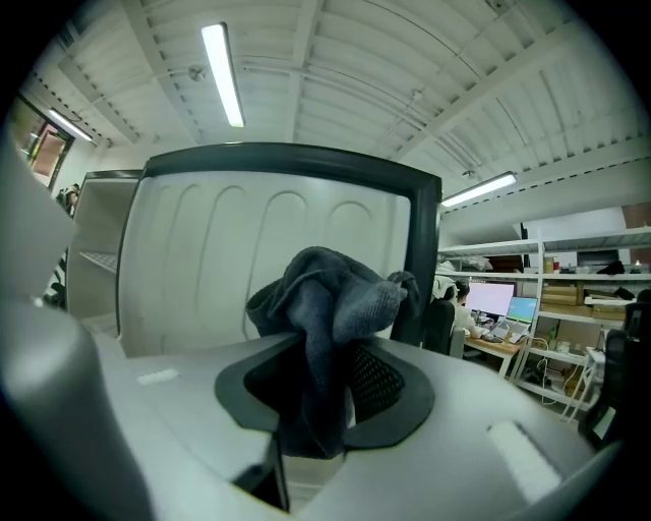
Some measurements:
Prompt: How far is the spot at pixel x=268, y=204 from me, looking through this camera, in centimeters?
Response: 13.3 centimeters

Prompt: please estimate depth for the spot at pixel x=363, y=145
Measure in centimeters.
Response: 189.4 centimeters

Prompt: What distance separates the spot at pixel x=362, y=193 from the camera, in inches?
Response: 5.3 inches

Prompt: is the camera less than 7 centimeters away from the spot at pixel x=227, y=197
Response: no

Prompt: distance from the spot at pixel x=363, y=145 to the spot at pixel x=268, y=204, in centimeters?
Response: 242.5 centimeters

